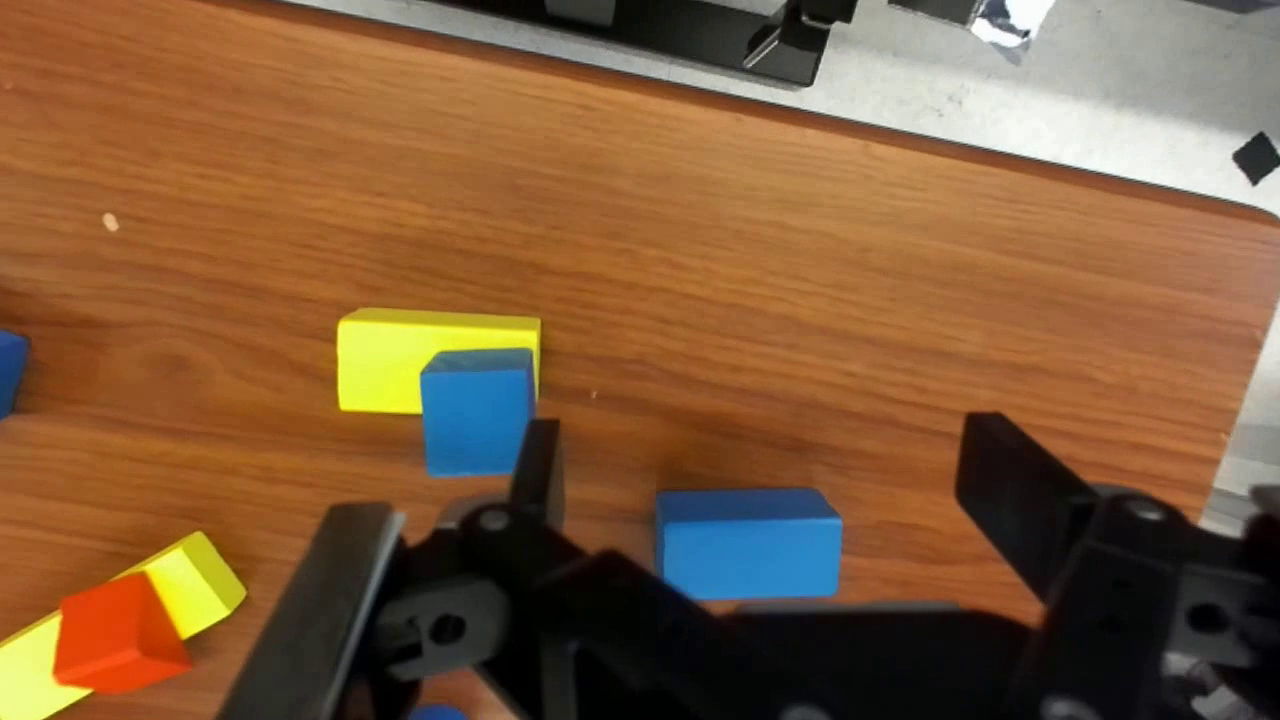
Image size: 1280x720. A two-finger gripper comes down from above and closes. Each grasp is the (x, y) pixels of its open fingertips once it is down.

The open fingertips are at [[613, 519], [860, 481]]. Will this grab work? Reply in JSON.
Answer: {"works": true}

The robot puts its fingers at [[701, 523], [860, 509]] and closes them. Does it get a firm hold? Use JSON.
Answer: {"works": false, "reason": "finger_hits_object"}

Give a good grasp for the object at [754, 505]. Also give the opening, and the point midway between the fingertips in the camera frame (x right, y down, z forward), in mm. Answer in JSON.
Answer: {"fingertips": [[631, 519], [842, 511]], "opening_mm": 75, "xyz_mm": [34, 54, 258]}

